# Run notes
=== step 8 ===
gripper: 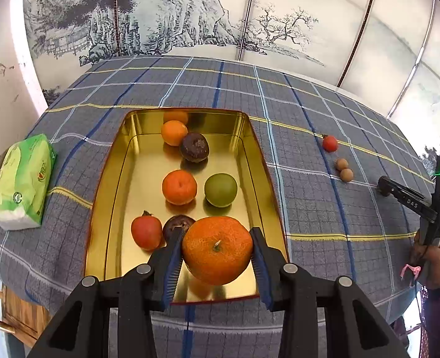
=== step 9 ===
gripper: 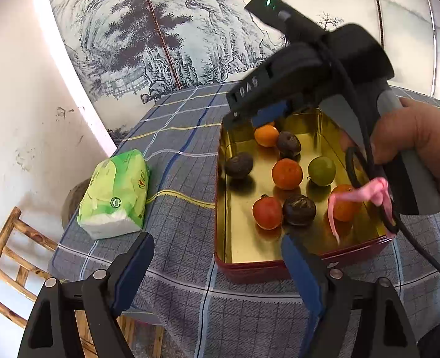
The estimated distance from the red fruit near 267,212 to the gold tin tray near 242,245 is 0.045 meters.
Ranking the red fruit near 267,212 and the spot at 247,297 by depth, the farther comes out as the red fruit near 267,212.
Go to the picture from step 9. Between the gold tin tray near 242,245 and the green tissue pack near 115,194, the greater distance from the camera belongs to the green tissue pack.
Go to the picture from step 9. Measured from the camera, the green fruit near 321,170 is 0.207 meters away.
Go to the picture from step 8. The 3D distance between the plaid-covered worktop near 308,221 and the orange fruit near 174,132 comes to 0.215 meters.
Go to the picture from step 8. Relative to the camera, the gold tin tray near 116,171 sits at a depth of 0.208 meters.
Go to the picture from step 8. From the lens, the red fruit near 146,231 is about 0.166 meters away.
